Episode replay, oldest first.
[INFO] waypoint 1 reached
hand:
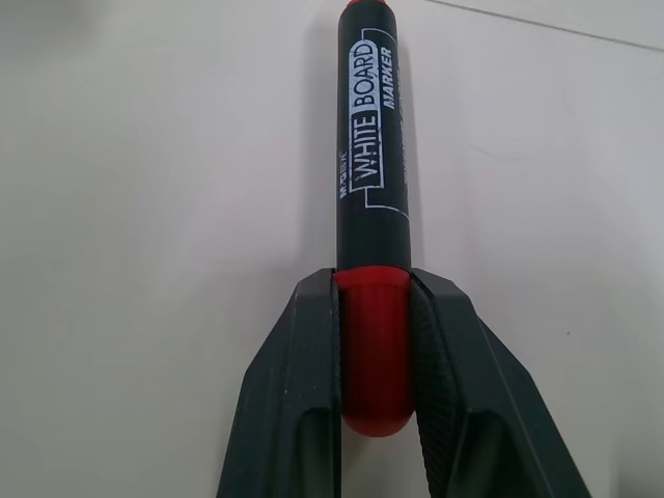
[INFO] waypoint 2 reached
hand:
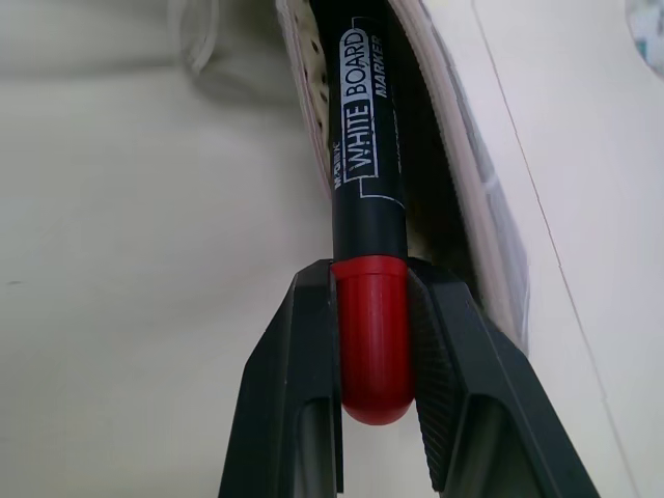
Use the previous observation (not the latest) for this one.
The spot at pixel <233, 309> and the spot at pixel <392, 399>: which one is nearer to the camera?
the spot at pixel <392, 399>
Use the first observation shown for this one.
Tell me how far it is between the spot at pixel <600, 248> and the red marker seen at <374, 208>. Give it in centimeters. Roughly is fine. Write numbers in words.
eight centimetres
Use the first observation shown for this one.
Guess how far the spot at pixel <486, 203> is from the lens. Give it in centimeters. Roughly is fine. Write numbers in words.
twelve centimetres
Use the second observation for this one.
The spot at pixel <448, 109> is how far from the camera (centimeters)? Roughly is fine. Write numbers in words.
nine centimetres
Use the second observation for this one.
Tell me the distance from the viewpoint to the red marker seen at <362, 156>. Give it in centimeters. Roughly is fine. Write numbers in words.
nine centimetres
